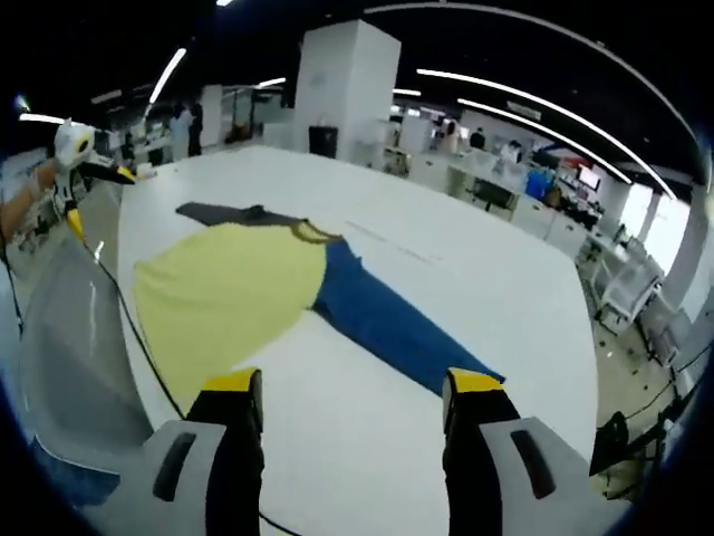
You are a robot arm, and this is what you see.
point (383, 159) distance from lens ... 3.03 m
point (504, 156) z distance from camera ... 4.32 m
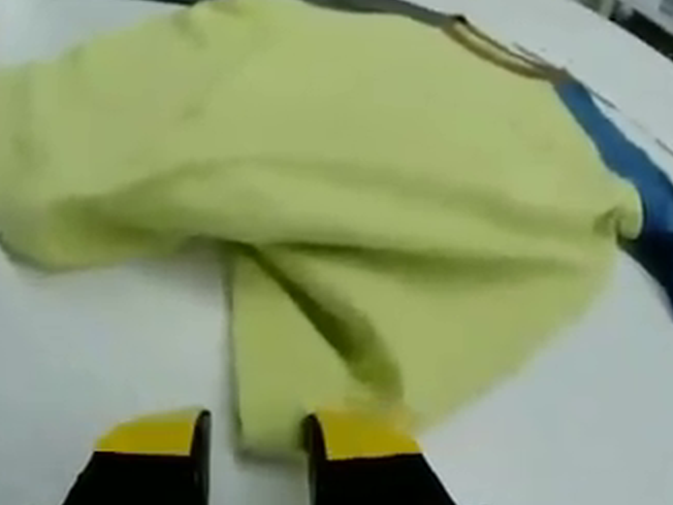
point (521, 468) distance from lens ... 0.12 m
point (366, 5) z distance from camera ... 0.37 m
